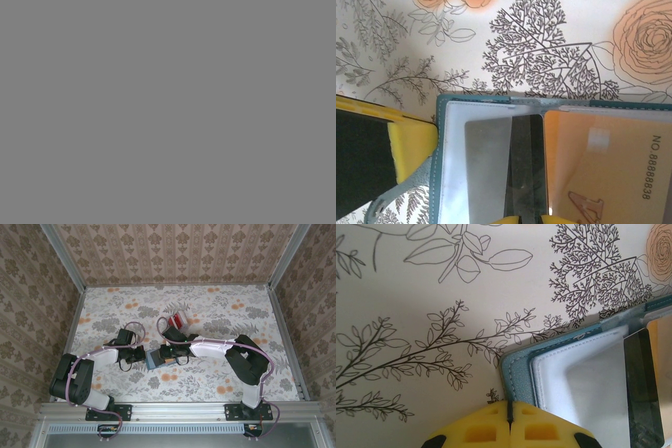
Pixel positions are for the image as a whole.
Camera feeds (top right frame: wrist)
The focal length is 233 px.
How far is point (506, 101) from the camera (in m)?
0.131
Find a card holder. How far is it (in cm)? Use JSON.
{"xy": [603, 105], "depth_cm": 11.1}
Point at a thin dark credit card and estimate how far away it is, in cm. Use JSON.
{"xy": [526, 167], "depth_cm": 11.3}
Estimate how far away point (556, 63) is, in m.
0.120
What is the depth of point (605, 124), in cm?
9.6
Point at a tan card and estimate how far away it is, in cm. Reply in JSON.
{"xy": [615, 173], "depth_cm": 9.4}
